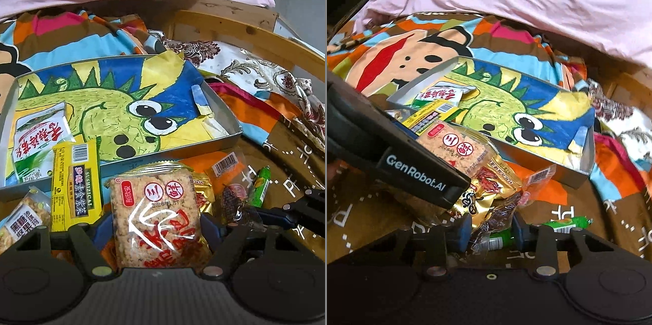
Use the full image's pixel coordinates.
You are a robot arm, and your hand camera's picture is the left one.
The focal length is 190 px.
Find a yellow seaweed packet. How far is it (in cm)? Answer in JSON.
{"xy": [77, 182], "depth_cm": 16.7}
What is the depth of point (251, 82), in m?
0.33
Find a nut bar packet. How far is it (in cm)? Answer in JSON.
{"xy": [18, 223], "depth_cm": 13.2}
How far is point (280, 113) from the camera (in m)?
0.26
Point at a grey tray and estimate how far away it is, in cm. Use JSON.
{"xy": [223, 105], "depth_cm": 28.5}
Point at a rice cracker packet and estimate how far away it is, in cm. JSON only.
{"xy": [157, 218], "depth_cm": 13.7}
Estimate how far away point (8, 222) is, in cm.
12.8
